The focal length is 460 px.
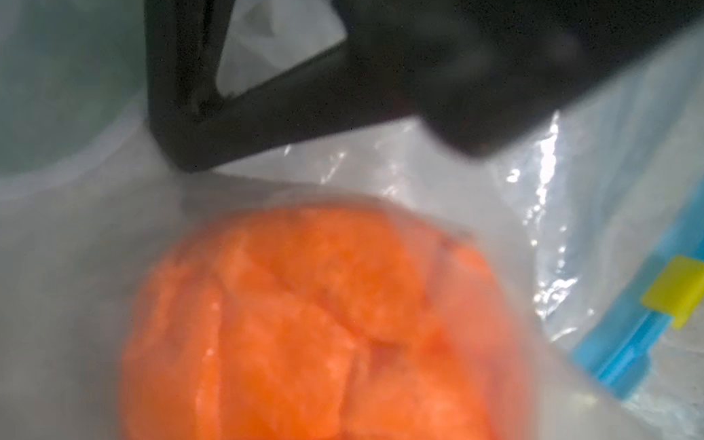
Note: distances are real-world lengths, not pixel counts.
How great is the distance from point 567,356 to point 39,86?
0.509 ft

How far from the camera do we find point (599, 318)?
0.476 ft

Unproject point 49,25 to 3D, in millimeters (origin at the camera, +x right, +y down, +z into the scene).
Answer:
(-75, -45, 107)

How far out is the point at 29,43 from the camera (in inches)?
4.09

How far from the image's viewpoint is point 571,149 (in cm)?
15.5

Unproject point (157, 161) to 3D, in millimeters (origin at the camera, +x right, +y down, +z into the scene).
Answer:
(-49, -14, 109)

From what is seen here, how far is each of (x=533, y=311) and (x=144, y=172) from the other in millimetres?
110

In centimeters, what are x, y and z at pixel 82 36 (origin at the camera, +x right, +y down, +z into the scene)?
(-6.8, -4.3, 10.9)

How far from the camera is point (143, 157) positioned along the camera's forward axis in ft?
0.36

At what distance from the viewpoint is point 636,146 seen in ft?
0.54

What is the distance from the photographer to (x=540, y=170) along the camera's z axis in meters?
0.15

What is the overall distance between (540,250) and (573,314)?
0.02 meters

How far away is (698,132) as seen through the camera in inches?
6.85

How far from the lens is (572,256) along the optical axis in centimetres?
14.7

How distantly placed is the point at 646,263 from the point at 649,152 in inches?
1.25

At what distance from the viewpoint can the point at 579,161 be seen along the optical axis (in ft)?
0.51
